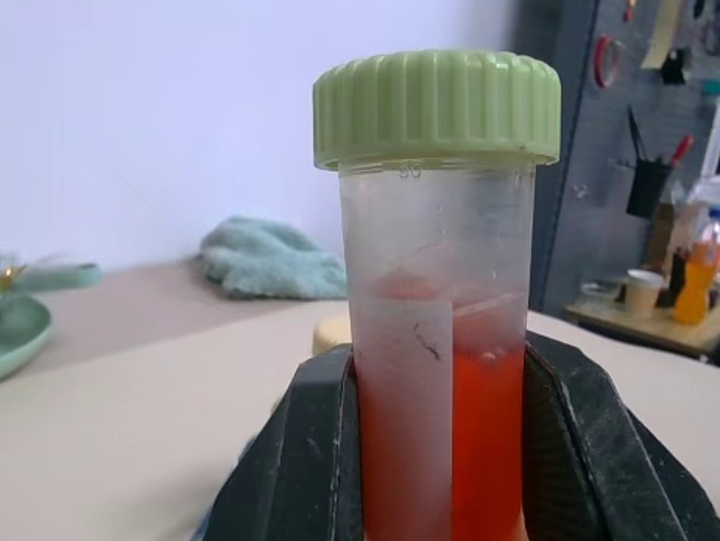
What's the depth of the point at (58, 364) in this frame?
0.446 meters.
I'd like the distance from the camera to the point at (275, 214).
0.826 meters.
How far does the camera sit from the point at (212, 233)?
0.680 meters.
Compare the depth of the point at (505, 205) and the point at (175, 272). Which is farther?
The point at (175, 272).
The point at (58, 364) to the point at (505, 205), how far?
0.444 meters.
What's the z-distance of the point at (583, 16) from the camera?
0.956 meters.
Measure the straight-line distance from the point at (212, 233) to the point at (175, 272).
0.064 meters.
